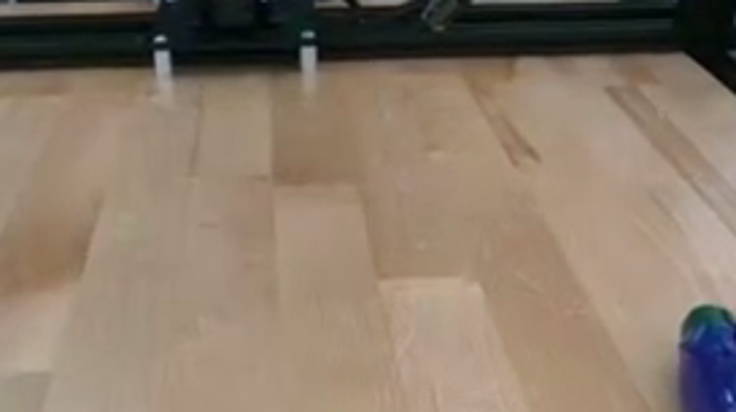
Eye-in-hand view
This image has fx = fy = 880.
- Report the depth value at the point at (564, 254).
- 43.9cm
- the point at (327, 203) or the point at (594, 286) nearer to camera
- The point at (594, 286)
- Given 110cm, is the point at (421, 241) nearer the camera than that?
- Yes
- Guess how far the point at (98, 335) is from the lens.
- 37.0cm
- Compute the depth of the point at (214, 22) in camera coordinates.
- 67.4cm
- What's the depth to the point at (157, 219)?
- 46.1cm
